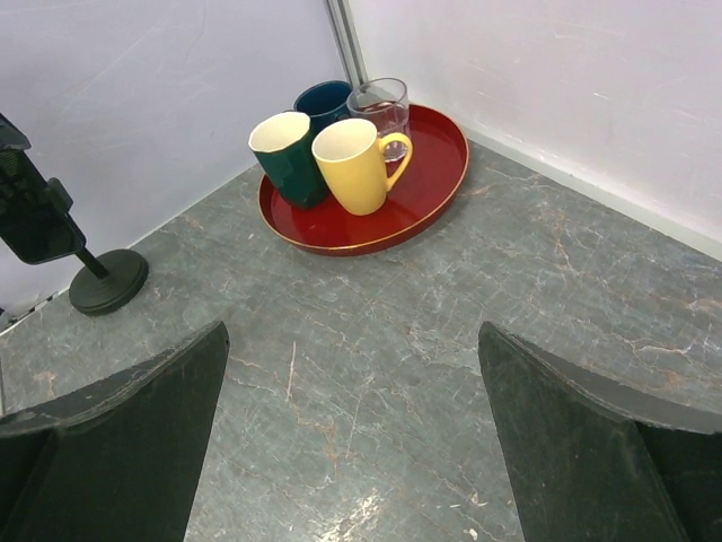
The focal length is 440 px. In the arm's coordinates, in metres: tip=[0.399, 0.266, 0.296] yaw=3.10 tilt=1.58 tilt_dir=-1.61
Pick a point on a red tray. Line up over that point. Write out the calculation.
Red tray: pixel (322, 230)
Going straight down, the gripper lands at: (434, 516)
Offset right in the picture ≈ -0.108 m
Offset up in the picture ≈ 0.345 m
Picture right, in the arm's axes = (cos(yaw), sin(yaw)) = (cos(3.10), sin(3.10)) = (-0.999, 0.042)
Picture up, in the arm's axes = (-sin(yaw), cos(yaw)) = (-0.042, -0.999)
Move = offset right * picture right + offset up * picture up = -0.108 * (-0.999, 0.042) + 0.345 * (-0.042, -0.999) = (0.093, -0.349) m
Target = tip + move = (0.399, 0.266) + (0.093, -0.349) = (0.492, -0.083) m
Length of the move = sqrt(0.093^2 + (-0.349)^2) = 0.361 m
Lined up to begin with (within 0.02 m)? 0.361 >= 0.02, so no
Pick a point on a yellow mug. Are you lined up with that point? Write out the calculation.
Yellow mug: pixel (350, 147)
Going straight down, the gripper lands at: (434, 516)
Offset right in the picture ≈ -0.047 m
Offset up in the picture ≈ 0.376 m
Picture right, in the arm's axes = (cos(yaw), sin(yaw)) = (cos(3.10), sin(3.10)) = (-0.999, 0.042)
Picture up, in the arm's axes = (-sin(yaw), cos(yaw)) = (-0.042, -0.999)
Move = offset right * picture right + offset up * picture up = -0.047 * (-0.999, 0.042) + 0.376 * (-0.042, -0.999) = (0.031, -0.378) m
Target = tip + move = (0.399, 0.266) + (0.031, -0.378) = (0.430, -0.112) m
Length of the move = sqrt(0.031^2 + (-0.378)^2) = 0.379 m
Lined up (within 0.02 m)? 0.379 >= 0.02, so no
